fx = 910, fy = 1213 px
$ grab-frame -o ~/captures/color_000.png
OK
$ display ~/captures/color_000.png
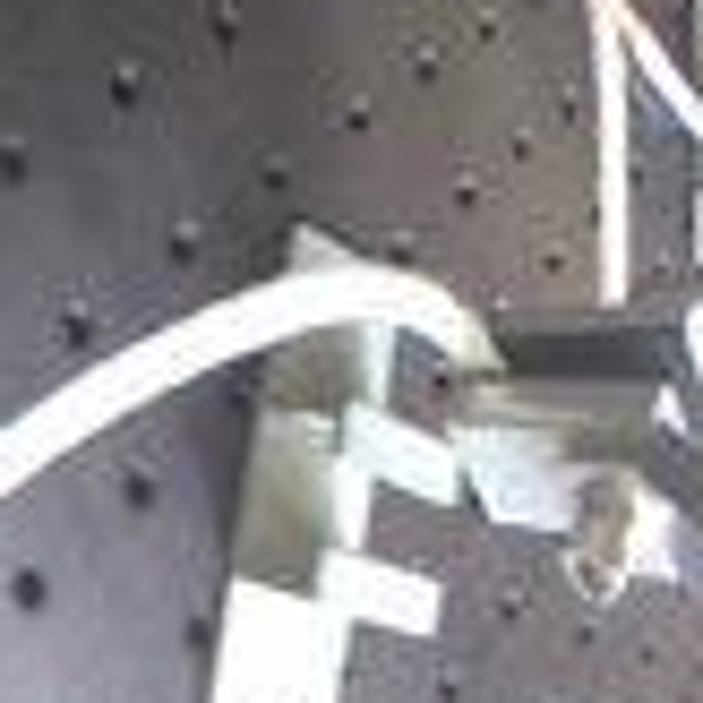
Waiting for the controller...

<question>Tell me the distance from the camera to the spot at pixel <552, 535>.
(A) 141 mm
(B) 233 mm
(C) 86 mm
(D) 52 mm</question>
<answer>B</answer>
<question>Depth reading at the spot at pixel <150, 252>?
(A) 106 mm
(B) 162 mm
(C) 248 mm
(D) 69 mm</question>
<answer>B</answer>
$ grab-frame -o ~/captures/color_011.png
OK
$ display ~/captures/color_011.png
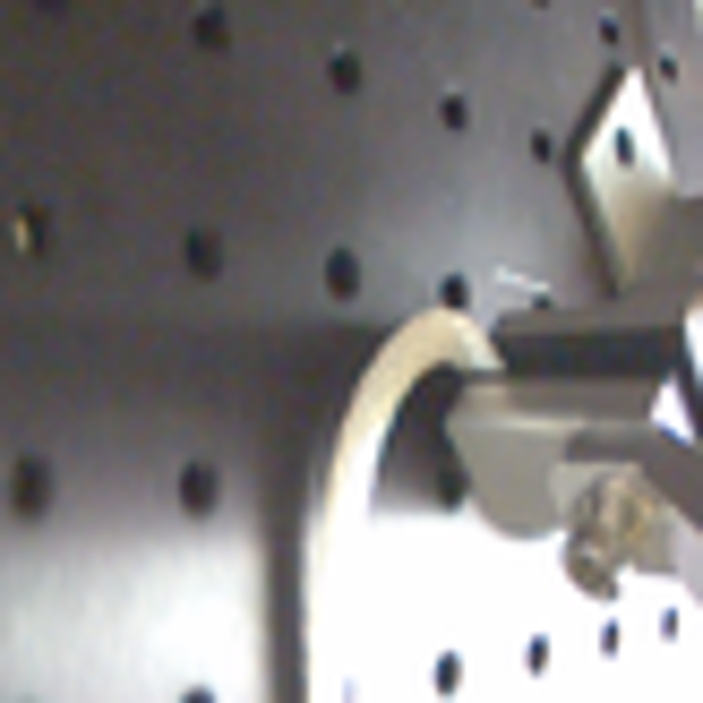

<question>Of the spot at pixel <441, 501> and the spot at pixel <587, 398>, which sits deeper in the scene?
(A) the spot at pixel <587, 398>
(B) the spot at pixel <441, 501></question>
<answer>B</answer>
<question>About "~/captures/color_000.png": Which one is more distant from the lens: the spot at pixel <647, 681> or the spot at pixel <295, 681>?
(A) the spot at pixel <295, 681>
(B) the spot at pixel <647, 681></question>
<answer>B</answer>
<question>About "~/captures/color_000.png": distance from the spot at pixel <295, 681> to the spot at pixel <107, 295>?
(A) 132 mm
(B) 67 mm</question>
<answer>B</answer>
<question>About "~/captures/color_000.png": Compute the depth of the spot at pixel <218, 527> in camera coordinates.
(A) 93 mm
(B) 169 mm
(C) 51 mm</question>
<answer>B</answer>
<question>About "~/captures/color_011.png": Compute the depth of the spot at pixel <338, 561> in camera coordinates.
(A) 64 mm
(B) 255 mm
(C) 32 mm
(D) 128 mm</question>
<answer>D</answer>
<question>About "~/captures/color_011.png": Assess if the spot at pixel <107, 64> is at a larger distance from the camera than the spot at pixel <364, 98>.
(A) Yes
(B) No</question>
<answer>B</answer>
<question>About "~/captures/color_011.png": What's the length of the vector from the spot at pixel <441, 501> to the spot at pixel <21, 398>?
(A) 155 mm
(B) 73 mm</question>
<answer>B</answer>
